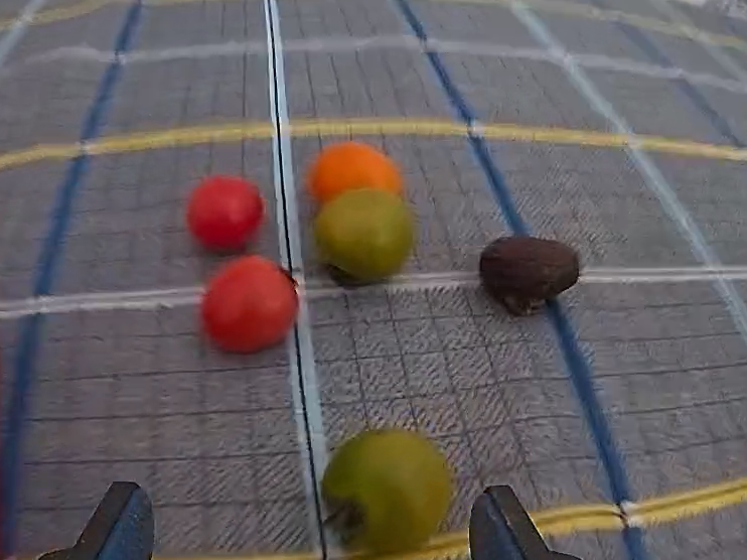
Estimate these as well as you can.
Which way would a fan aimed from the green fruit near (388,487) at the dark brown fruit near (529,272) push the air, right or left as seen by the camera? right
Suppose someone exchanges the positions of the green fruit near (388,487) and the dark brown fruit near (529,272); where would the dark brown fruit near (529,272) sit relative to the green fruit near (388,487) in the photo, left or right? left
If the orange fruit near (352,171) were moved to exactly where the green fruit near (388,487) is, would it look smaller in the photo? no
If you pan a magnifier downward starting at the photo's top edge, which of the dark brown fruit near (529,272) or the orange fruit near (352,171) does it pass over first? the orange fruit
